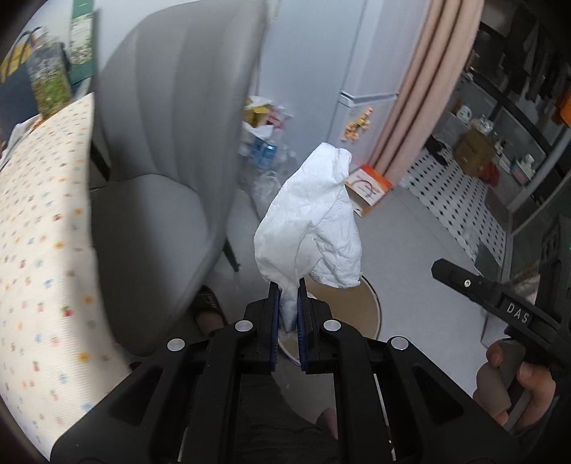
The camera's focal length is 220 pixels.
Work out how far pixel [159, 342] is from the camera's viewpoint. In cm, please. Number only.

33.7

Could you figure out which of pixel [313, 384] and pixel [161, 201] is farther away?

pixel [313, 384]

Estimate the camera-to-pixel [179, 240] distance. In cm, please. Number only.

43.7

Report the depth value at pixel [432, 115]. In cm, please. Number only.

76.4

